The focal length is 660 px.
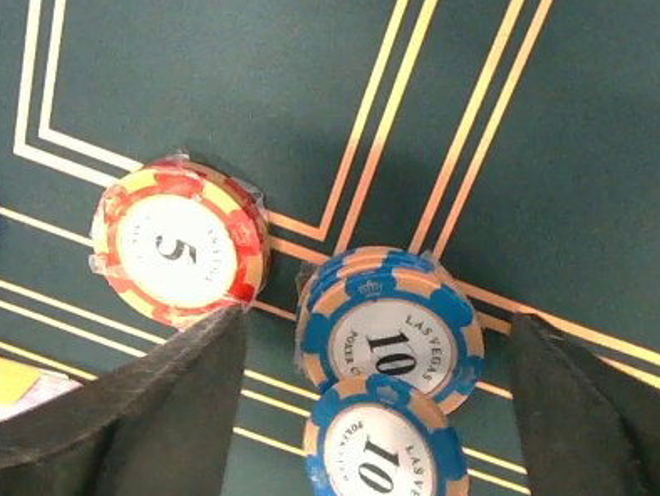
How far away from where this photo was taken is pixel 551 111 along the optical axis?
12.9 centimetres

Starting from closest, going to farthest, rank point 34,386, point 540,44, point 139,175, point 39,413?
1. point 39,413
2. point 540,44
3. point 139,175
4. point 34,386

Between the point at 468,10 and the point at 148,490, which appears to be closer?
the point at 148,490

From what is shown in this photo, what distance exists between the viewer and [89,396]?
0.094 meters

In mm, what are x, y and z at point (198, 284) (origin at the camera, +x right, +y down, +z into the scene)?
(-30, 8, 153)

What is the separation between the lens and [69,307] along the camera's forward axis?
0.172 m

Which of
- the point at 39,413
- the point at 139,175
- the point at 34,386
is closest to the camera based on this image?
the point at 39,413

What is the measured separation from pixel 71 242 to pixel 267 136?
5.7cm

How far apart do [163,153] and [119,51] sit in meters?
0.023

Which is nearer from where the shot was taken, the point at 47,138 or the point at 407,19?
the point at 407,19

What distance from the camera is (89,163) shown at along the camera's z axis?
0.153m

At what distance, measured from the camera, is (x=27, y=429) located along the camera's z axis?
8.1 cm

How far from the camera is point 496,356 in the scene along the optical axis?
155 millimetres

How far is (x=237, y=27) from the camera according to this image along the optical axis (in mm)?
134

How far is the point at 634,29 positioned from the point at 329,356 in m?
0.090

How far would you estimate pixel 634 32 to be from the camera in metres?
0.120

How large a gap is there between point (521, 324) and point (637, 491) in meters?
0.064

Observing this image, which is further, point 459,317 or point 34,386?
point 34,386

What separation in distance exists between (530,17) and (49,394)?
0.478 feet

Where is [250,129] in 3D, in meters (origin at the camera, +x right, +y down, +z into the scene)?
(-0.017, -0.025, 0.142)

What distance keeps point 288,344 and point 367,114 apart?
0.200ft

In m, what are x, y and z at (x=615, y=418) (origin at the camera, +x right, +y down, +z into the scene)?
(0.037, 0.022, 0.082)

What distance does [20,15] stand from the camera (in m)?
0.141
